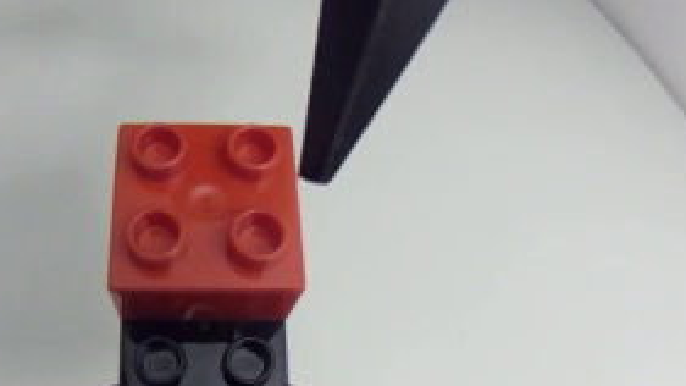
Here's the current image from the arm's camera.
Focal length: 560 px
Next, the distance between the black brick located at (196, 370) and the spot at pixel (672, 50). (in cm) 79.3 cm
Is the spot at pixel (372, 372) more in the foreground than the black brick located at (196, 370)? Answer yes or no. no
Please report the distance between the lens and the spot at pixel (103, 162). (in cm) 30.4 cm
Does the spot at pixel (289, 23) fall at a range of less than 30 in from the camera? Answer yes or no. yes
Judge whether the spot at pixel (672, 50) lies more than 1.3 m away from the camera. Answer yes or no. no
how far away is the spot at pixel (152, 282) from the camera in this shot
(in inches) 3.3 in
